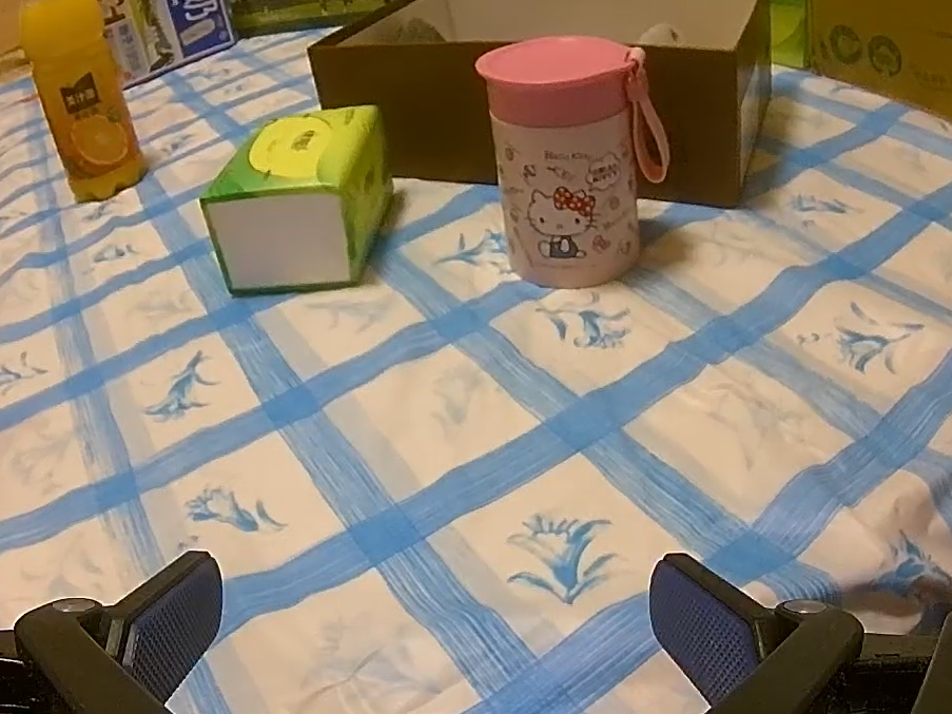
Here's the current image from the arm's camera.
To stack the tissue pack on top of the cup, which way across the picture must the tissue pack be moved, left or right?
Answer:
right
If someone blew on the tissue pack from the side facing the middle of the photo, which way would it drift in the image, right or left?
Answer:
left
